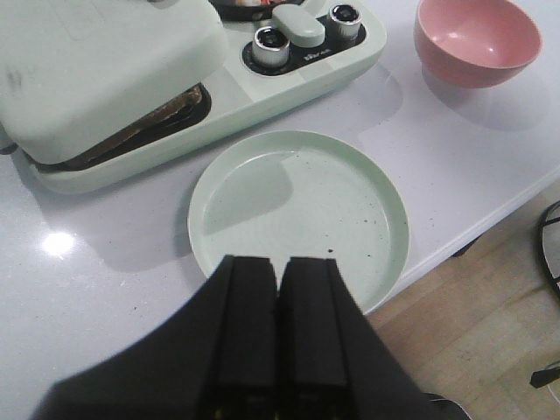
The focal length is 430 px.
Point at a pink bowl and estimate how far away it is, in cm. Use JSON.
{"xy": [473, 43], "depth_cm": 51.6}
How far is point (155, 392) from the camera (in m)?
0.064
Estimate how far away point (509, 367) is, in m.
1.135
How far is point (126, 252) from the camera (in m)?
0.348
